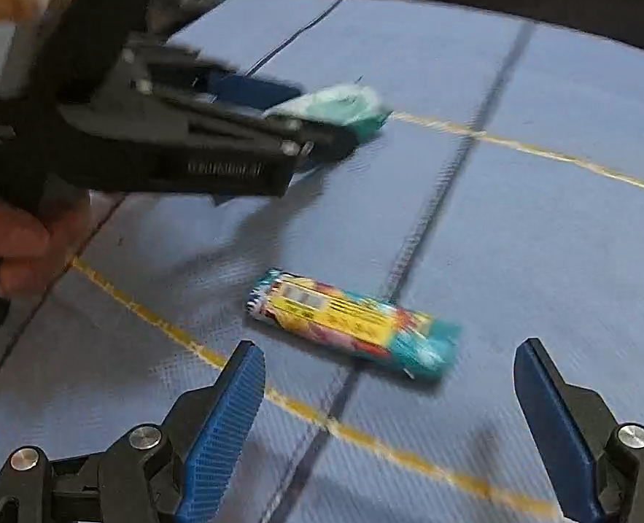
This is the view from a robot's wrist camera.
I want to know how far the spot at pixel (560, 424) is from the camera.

Around 8.0cm.

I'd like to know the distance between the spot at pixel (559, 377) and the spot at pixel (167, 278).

About 16.7cm.

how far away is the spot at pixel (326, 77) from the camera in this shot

Estimated at 27.1cm.

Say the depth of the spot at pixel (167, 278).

That's 19.9cm.

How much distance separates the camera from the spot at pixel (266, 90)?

Estimated at 22.7cm.

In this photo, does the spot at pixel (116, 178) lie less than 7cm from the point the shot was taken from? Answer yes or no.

no

